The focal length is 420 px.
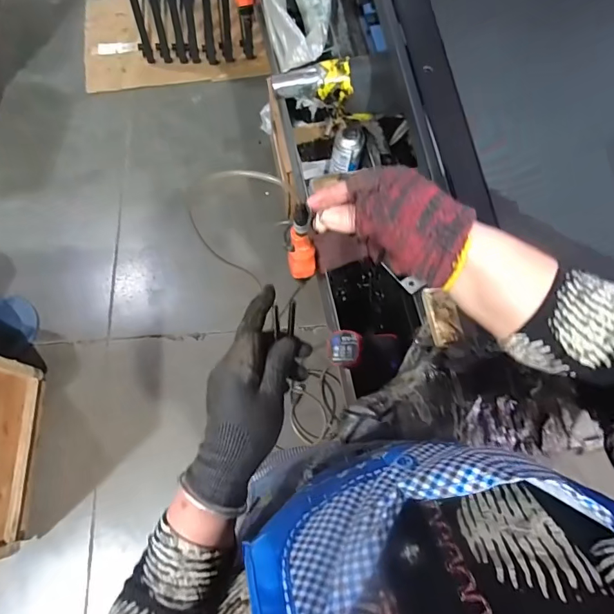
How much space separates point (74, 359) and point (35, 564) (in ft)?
2.045

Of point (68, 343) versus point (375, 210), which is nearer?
point (375, 210)

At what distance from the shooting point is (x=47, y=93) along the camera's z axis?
1.696 m

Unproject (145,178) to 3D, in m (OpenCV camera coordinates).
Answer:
(-0.666, -0.529, 1.714)

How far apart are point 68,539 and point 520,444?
4.554 feet

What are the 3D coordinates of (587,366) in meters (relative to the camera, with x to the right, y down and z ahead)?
(0.217, 0.046, 0.332)

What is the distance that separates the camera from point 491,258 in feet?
1.091

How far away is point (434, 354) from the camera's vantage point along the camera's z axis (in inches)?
20.86

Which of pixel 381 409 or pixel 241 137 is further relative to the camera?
pixel 241 137

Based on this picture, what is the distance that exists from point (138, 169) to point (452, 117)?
1.521 m

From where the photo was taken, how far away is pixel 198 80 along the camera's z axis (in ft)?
6.482

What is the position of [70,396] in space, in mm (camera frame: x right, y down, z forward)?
(-805, 304, 1431)

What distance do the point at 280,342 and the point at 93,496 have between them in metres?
1.298

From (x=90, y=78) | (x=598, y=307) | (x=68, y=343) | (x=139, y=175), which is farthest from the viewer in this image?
(x=90, y=78)

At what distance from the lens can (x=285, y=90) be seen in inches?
26.56

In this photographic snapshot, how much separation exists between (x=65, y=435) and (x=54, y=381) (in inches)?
7.66

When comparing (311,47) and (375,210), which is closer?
(375,210)

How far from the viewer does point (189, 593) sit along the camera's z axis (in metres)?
0.326

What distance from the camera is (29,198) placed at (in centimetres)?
171.2

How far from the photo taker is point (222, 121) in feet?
5.802

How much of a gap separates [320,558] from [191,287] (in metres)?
1.457

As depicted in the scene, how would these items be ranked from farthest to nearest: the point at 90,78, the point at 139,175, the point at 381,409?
the point at 90,78
the point at 139,175
the point at 381,409

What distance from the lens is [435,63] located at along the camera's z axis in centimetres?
55.1
